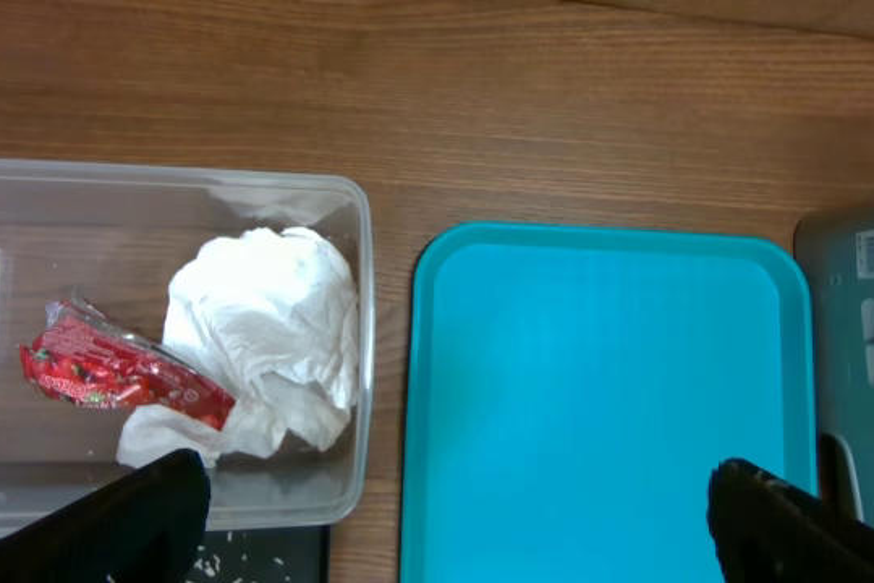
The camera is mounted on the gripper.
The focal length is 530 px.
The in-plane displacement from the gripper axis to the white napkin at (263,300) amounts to 5.1 in left and 3.3 in down.
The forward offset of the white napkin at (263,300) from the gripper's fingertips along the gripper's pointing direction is 9.4 in.
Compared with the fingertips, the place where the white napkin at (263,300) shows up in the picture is higher.
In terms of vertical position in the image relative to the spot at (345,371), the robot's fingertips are further down.
